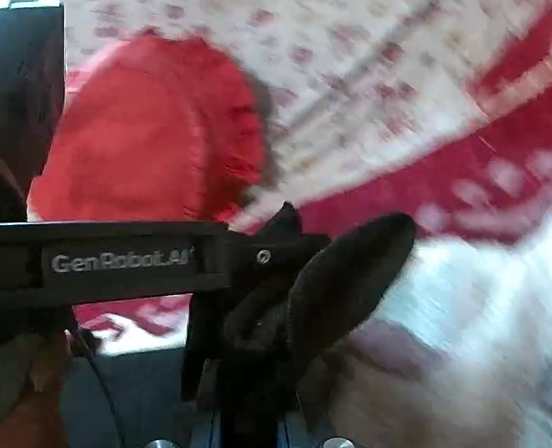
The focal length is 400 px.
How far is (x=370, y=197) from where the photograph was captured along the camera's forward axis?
11.57 inches

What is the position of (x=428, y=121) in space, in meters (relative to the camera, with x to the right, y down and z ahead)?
(0.181, -0.125, 0.440)

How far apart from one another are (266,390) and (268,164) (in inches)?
17.84

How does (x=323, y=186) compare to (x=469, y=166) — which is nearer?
(x=469, y=166)

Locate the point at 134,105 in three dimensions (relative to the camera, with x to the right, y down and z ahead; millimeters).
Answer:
(-175, -154, 468)

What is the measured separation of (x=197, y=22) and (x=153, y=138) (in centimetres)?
22.1

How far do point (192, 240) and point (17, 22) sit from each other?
0.089 m

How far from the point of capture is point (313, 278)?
0.121 meters

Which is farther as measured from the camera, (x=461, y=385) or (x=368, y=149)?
(x=368, y=149)

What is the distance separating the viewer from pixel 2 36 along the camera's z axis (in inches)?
3.49

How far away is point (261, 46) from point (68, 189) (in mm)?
345

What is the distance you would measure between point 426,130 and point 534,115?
0.626ft

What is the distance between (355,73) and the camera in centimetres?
46.8

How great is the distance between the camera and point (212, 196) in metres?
0.520

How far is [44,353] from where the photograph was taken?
3.98 inches

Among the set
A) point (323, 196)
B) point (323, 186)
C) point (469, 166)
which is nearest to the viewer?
point (469, 166)

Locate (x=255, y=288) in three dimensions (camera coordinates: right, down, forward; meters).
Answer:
(-0.006, 0.020, 0.125)

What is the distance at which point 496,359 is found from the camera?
14.7 centimetres

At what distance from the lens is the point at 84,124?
48.8cm

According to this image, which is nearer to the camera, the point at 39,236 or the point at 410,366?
the point at 39,236

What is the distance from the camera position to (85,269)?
7.4cm

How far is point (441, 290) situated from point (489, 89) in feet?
0.949

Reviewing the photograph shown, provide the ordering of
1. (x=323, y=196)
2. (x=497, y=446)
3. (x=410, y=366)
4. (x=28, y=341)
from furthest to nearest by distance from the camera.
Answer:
1. (x=323, y=196)
2. (x=410, y=366)
3. (x=497, y=446)
4. (x=28, y=341)
